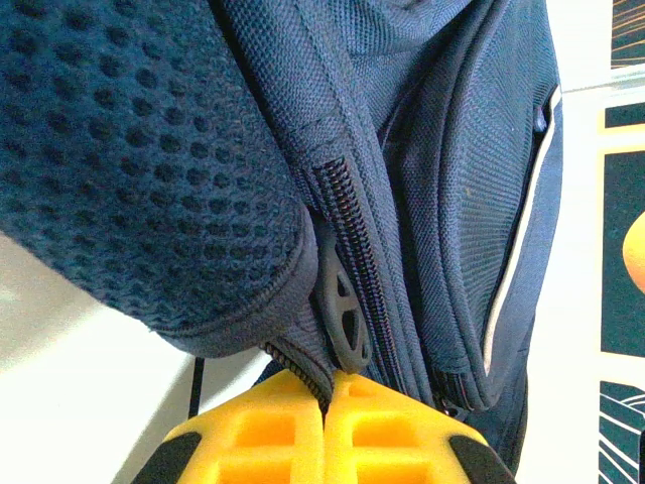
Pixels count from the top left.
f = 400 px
From the viewpoint of this photo, pixel <357, 227> is 84 millimeters away.
The distance from the camera to pixel <77, 419> is 103 millimeters.
From where the picture was taken, pixel <572, 417> is about 597 millimeters away.
From the lens, pixel <287, 258> is about 67 millimeters away.
The direct distance between pixel <287, 258> and pixel <127, 242> works out to 25 millimeters.
